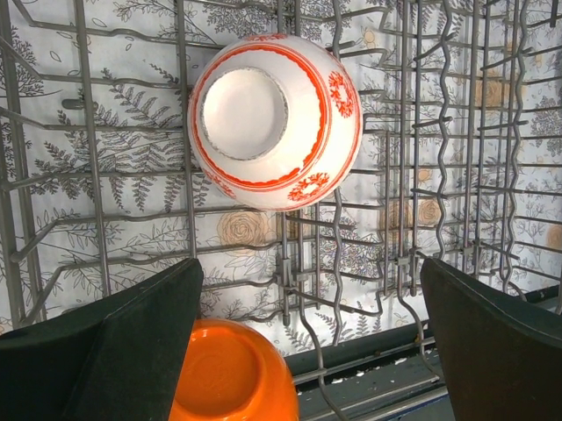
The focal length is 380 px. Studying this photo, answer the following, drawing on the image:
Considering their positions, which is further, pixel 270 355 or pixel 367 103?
pixel 367 103

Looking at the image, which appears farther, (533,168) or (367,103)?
(533,168)

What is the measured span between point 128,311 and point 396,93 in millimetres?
304

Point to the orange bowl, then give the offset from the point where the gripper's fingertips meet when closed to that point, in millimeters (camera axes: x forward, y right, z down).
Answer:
(230,377), offset (57, -40, 70)

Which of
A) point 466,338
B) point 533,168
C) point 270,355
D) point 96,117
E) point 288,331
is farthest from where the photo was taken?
point 533,168

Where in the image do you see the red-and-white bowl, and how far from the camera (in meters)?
(273, 118), 0.193 meters

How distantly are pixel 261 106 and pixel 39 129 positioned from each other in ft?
0.466

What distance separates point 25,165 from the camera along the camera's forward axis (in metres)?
0.239

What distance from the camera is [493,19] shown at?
36.0cm

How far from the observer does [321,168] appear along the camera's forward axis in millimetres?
217

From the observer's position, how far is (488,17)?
0.357m

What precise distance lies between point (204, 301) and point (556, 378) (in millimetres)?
255

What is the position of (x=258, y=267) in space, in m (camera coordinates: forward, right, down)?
(0.303, -0.017, 0.046)

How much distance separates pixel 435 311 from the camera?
128 mm

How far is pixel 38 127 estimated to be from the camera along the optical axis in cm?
23.0

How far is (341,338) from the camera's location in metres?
0.342

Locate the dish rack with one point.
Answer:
[471, 175]

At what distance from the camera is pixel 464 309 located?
0.335 feet

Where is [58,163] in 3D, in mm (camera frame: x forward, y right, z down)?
(247, -137, -29)

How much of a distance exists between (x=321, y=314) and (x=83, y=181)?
0.690ft
